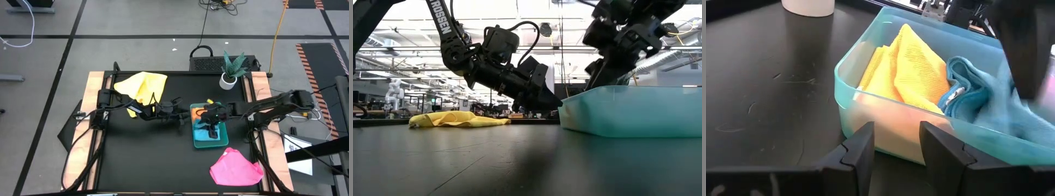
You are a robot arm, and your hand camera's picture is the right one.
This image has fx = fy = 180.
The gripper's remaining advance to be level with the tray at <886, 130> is 0.02 meters.
